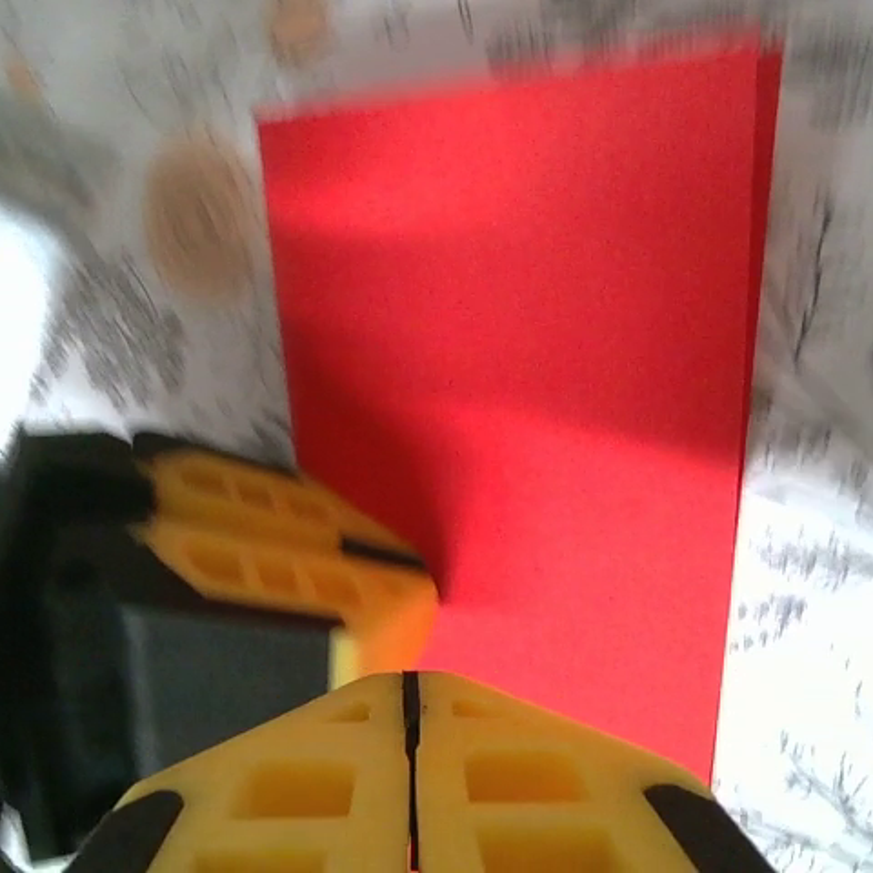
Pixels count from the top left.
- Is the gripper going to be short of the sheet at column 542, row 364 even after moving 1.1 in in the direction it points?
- Yes
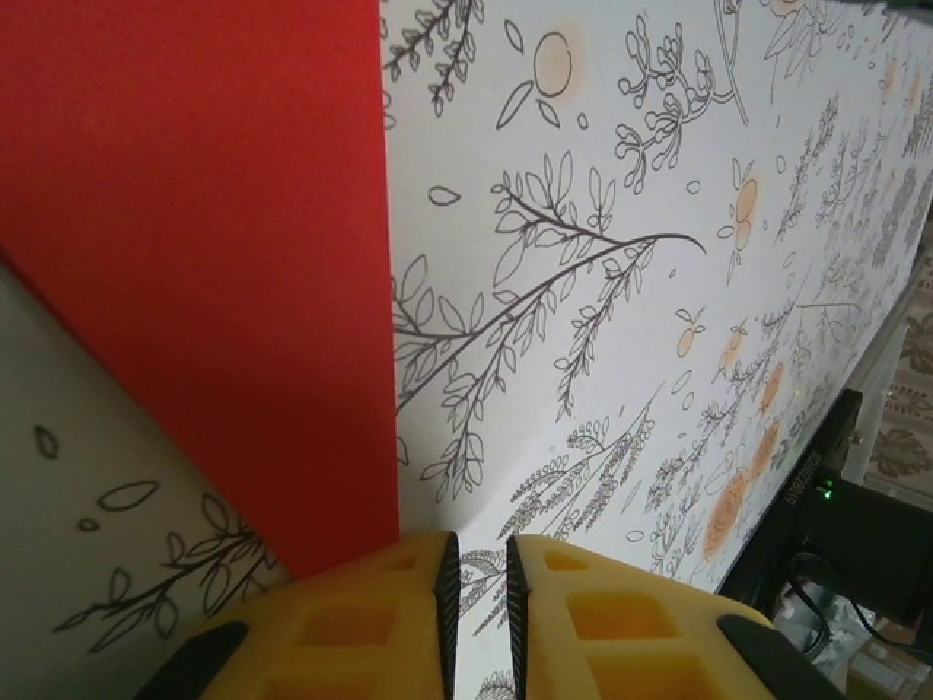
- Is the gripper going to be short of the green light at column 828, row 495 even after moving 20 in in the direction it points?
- No
